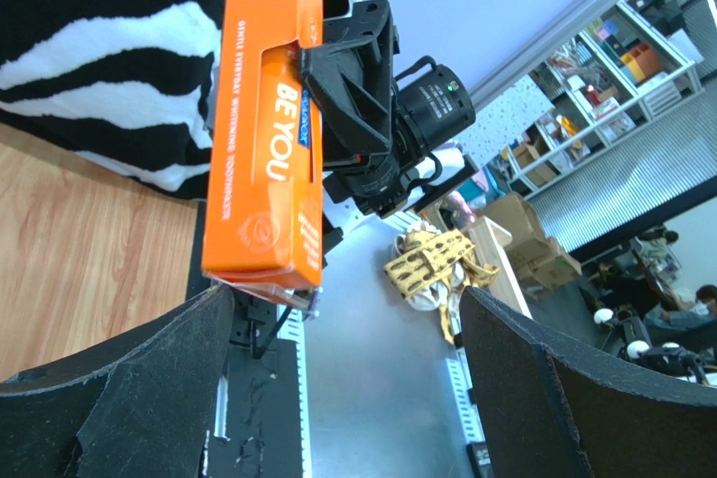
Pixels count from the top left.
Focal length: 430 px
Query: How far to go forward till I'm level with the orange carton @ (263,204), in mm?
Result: 25 millimeters
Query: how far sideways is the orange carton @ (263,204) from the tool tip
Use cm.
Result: 2.9 centimeters to the left
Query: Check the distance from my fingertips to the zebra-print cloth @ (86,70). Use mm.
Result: 394 millimeters
